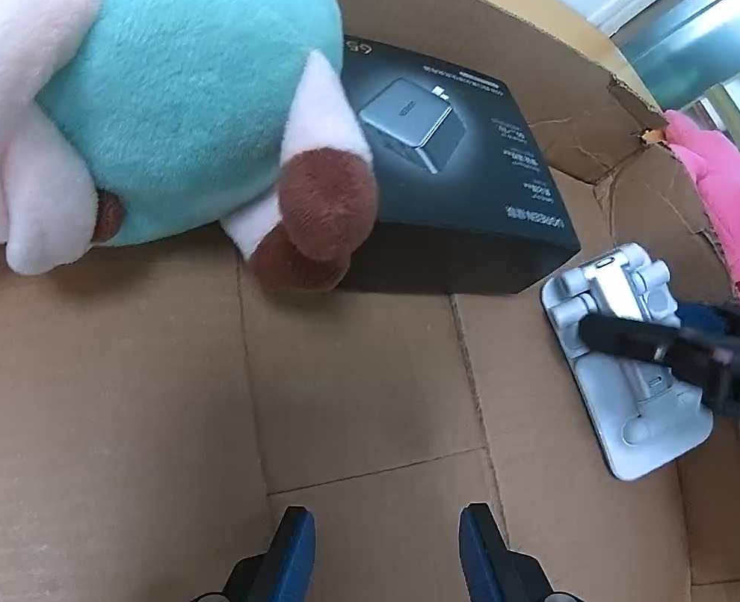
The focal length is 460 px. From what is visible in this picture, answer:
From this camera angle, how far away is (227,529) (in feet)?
0.38

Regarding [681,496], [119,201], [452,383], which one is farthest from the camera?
[681,496]

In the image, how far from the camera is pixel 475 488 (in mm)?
162

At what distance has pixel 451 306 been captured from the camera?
19.3 centimetres

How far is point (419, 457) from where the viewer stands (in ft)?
0.51

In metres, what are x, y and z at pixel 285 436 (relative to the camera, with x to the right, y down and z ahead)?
(-0.027, 0.042, 0.138)

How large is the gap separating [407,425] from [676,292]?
220mm

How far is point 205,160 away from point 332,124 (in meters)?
0.03

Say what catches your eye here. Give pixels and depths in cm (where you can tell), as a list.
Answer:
- pink plush [731, 208]: 36.1 cm
- plush toy [88, 103]: 7.4 cm
- cardboard box [88, 402]: 11.3 cm
- white stand [626, 372]
- black carton [462, 178]: 15.7 cm

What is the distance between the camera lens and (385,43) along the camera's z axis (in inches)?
7.22

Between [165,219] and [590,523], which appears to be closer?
[165,219]

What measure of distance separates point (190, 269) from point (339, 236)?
65 millimetres

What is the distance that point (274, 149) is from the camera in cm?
10.5

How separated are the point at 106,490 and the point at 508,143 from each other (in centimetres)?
19.2

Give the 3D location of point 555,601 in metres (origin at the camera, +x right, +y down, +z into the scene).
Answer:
(0.034, 0.054, 0.066)

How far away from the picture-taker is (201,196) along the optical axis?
11.0cm

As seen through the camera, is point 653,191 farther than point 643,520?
Yes

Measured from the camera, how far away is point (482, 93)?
0.633 ft
